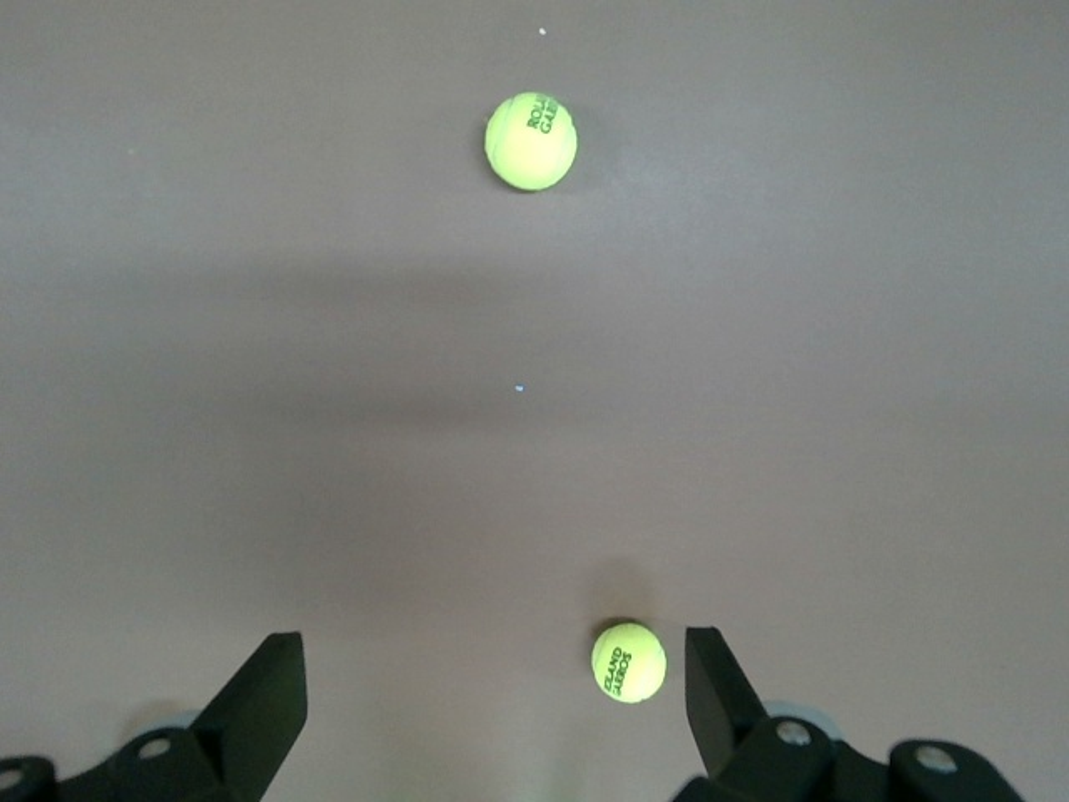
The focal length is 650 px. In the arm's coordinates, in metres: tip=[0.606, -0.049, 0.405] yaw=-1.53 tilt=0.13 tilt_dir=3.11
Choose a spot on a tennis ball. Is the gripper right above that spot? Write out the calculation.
Tennis ball: at (531, 142)
Going straight down, the gripper lands at: (525, 358)
Offset right in the image: about 0.008 m
Offset up in the image: about 0.167 m
Image right, in the arm's axes = (cos(yaw), sin(yaw)) = (cos(-1.53), sin(-1.53)) = (0.041, -0.999)
Image up, in the arm's axes = (-sin(yaw), cos(yaw)) = (0.999, 0.041)
Move = offset right * image right + offset up * image up = 0.008 * (0.041, -0.999) + 0.167 * (0.999, 0.041) = (0.167, -0.001) m
New position = tip + move = (0.606, -0.049) + (0.167, -0.001) = (0.773, -0.050) m
Length of the move = sqrt(0.167^2 + (-0.001)^2) = 0.167 m
Lined up (within 0.02 m)? 0.167 >= 0.02, so no
